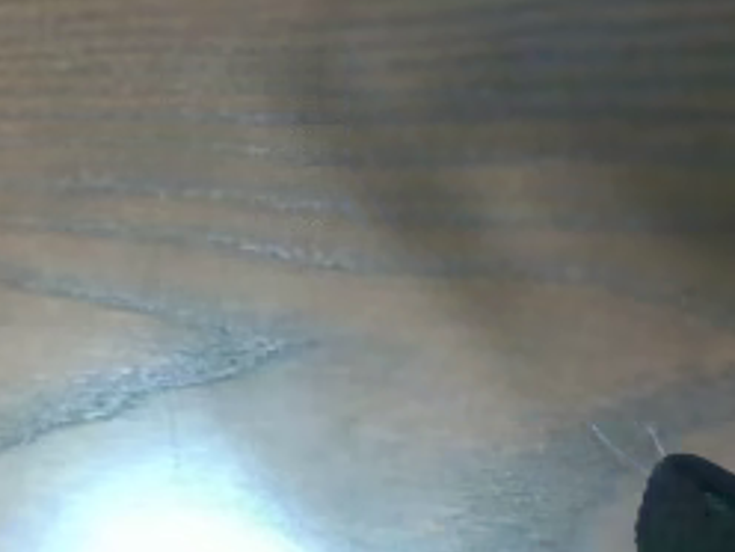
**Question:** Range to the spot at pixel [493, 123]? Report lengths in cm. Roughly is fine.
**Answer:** Its depth is about 18 centimeters.

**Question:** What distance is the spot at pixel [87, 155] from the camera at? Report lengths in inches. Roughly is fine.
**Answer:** The spot at pixel [87, 155] sits about 8 inches away.

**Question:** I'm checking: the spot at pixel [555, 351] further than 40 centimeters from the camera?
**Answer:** Nope.

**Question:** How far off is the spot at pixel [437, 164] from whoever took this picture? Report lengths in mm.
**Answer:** I'd say 179 millimeters.

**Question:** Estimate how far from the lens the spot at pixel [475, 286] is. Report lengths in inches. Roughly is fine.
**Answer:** It's roughly 7 inches from the lens.

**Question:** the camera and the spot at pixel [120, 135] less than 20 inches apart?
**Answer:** Yep.

